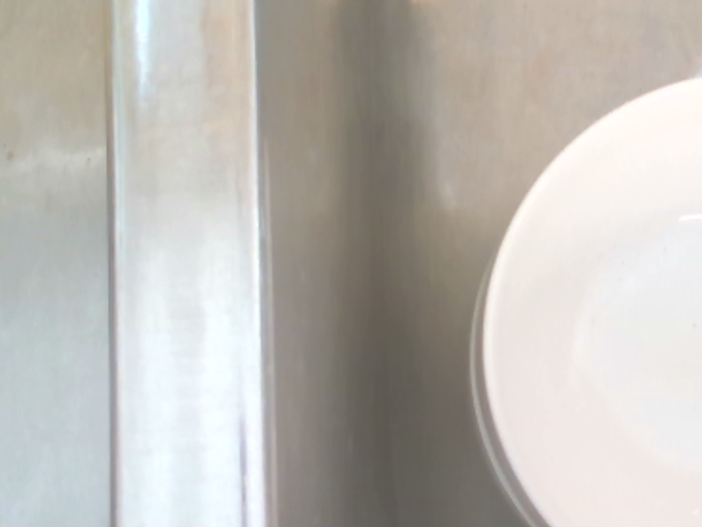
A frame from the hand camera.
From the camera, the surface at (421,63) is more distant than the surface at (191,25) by 0.192 m.
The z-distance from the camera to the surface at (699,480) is 0.327 m.
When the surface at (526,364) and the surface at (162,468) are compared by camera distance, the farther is the surface at (526,364).
